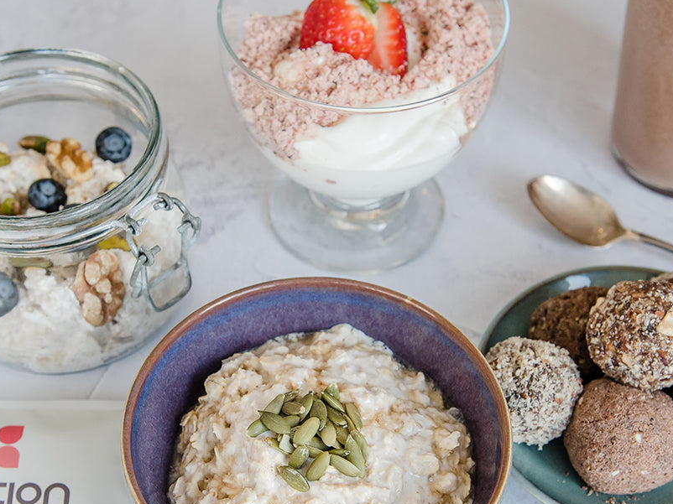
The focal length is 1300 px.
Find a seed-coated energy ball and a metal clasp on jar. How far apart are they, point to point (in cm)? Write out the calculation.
Seed-coated energy ball: pixel (645, 334), depth ≈ 44.0 cm
Metal clasp on jar: pixel (151, 252), depth ≈ 46.7 cm
Difference in the image plane ≈ 17.3 cm
Depth difference = 46.7 - 44.0 = 2.7 cm
Distance = √(difference in the image plane² + depth difference²) = √(17.3² + 2.7²) = 17.5 cm
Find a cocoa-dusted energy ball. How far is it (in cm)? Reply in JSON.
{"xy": [626, 438], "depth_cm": 43.7}
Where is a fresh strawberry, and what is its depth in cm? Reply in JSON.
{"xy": [357, 23], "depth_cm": 48.2}
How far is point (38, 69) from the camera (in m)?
0.510
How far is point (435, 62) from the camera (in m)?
0.485
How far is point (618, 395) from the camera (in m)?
0.445
